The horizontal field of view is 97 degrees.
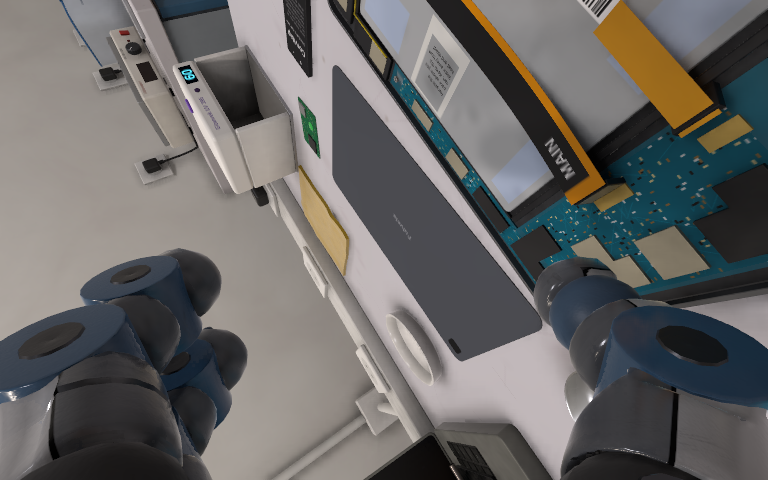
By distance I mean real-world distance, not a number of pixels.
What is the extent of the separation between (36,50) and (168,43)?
0.98 metres

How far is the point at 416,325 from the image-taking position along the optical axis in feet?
1.20

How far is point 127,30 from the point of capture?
763 millimetres

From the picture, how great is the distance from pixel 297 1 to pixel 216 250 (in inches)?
32.82

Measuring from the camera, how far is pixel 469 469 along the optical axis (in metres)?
0.38

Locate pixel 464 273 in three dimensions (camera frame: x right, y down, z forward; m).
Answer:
(0.056, 0.023, 0.240)

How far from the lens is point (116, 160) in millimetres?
1022

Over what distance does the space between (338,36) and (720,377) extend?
265mm

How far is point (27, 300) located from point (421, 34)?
3.735 ft

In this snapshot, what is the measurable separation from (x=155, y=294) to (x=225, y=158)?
1.248ft

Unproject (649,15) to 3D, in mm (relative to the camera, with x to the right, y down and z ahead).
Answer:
(70, -59, 91)

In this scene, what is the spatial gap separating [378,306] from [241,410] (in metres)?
0.56

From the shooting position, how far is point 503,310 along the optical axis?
0.721 feet

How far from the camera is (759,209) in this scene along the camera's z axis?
0.09 m

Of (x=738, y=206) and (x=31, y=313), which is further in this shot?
(x=31, y=313)

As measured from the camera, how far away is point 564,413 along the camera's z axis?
21.6 centimetres

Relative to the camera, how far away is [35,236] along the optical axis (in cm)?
89.9

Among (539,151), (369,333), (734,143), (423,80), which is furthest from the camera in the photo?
(369,333)

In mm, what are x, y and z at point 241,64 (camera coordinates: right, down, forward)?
(-193, -238, 465)

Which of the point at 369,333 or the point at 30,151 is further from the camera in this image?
the point at 30,151

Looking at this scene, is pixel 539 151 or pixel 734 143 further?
pixel 539 151

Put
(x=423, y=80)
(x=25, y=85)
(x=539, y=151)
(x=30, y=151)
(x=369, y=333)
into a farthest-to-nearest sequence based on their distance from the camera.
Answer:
(x=25, y=85) → (x=30, y=151) → (x=369, y=333) → (x=423, y=80) → (x=539, y=151)

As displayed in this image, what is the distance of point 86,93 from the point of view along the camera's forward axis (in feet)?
3.60
